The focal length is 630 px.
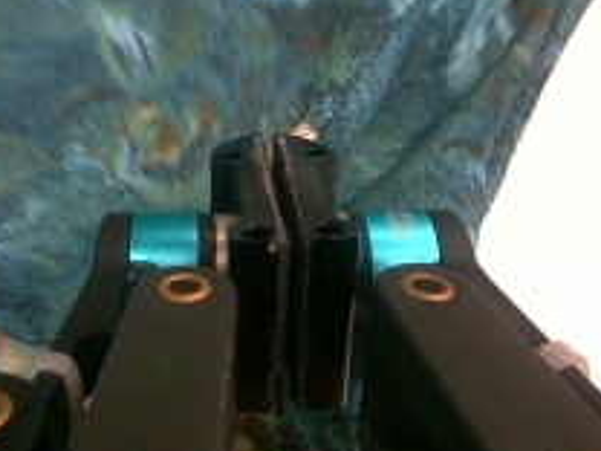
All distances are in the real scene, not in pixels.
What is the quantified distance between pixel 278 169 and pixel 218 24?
55 mm

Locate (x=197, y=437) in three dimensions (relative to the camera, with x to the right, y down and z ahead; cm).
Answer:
(-0.9, 1.7, 5.2)

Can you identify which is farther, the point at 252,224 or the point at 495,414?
the point at 252,224

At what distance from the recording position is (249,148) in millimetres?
101

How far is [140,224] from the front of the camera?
8.6 centimetres

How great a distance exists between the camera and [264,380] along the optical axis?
87 mm

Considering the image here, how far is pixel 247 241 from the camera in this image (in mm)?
81

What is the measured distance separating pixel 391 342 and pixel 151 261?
33 mm

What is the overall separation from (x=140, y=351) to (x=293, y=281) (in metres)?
0.03

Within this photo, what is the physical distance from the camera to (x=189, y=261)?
0.272ft

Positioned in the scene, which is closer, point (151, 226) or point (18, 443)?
point (18, 443)

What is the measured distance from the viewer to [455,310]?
0.07m

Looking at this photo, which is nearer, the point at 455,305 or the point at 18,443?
the point at 18,443

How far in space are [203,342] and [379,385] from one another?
0.02 metres

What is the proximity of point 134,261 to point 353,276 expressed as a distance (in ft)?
0.10

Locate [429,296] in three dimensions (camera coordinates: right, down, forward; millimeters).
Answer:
(14, 8, 72)

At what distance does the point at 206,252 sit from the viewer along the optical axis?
8.4cm

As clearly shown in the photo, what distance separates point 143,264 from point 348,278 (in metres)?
0.03

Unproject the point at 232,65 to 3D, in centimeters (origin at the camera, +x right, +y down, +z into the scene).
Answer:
(-1.5, -3.5, 13.6)

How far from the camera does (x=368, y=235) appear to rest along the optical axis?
3.41 inches

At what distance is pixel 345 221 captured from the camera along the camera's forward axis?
0.09m
